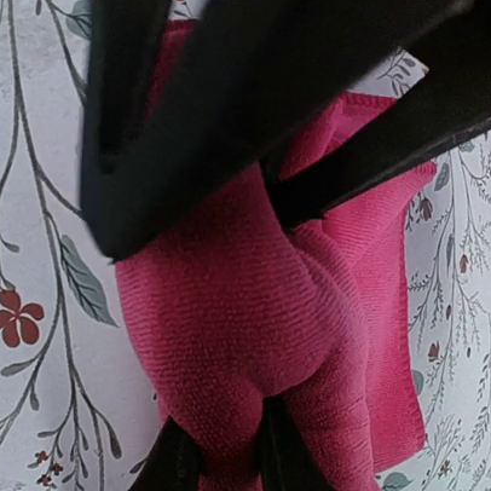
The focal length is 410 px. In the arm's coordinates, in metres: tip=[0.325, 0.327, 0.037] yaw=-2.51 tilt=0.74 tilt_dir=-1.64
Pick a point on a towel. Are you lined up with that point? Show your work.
Towel: pixel (244, 312)
Where the gripper would land if lowered straight down: (229, 409)
Offset right in the picture ~ -0.010 m (measured parallel to the ground, though from here the point appears right of the landing spot)
Offset up in the picture ~ 0.029 m
Picture right, in the arm's axes = (cos(yaw), sin(yaw)) = (cos(-2.51), sin(-2.51)) = (-0.807, -0.590)
Picture up, in the arm's axes = (-sin(yaw), cos(yaw)) = (0.590, -0.807)
Move = offset right * picture right + offset up * picture up = -0.010 * (-0.807, -0.590) + 0.029 * (0.590, -0.807) = (0.025, -0.018) m
New position = tip + move = (0.325, 0.327) + (0.025, -0.018) = (0.350, 0.309) m
Distance to move = sqrt(0.025**2 + (-0.018)**2) = 0.031 m
Lined up (within 0.02 m)? 0.031 >= 0.02, so no
